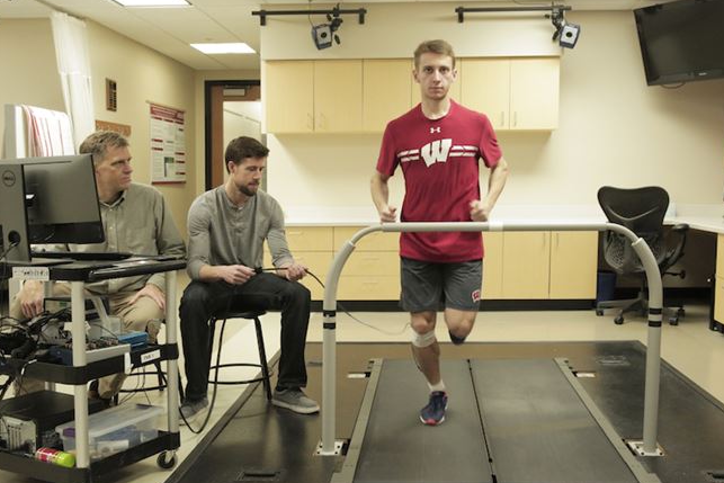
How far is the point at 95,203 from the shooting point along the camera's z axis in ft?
7.68

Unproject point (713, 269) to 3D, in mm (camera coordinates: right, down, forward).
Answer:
(3143, 252, 6147)

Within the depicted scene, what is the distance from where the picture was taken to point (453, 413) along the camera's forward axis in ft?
9.93

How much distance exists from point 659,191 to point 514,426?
2938mm

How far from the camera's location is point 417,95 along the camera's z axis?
5708 millimetres

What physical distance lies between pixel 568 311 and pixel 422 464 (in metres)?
3.57

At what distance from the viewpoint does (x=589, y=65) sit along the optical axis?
5.92 meters

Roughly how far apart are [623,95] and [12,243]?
5.17 metres

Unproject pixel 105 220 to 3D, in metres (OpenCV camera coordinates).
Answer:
(-1.10, -0.09, 2.89)

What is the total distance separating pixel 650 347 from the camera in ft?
8.33

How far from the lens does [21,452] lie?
94.0 inches

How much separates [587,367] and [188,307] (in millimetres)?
2252

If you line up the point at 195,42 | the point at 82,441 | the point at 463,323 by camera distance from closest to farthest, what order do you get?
the point at 82,441, the point at 463,323, the point at 195,42

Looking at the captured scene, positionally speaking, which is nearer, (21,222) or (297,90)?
(21,222)

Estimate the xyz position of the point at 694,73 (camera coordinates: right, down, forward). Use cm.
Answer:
(261, -132, 539)

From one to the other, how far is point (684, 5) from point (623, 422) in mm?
3785

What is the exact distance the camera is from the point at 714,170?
19.6 feet

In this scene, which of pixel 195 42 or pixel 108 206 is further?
pixel 195 42

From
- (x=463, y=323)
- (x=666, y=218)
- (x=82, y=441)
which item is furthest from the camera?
(x=666, y=218)

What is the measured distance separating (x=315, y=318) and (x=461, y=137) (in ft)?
10.3

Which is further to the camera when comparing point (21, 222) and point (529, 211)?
point (529, 211)

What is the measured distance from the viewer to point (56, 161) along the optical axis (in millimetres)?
2381

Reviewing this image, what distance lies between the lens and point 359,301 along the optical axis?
18.7 ft
